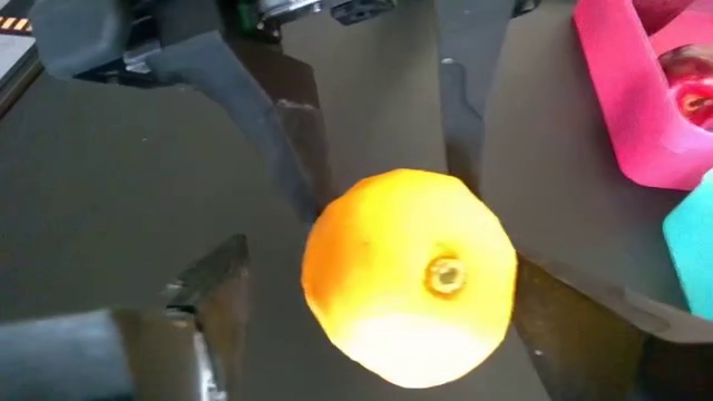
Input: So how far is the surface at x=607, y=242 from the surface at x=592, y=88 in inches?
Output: 6.3
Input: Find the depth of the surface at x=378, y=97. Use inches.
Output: 12.8
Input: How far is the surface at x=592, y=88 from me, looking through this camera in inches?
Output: 13.0
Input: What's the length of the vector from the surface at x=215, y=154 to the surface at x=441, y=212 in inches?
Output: 9.9
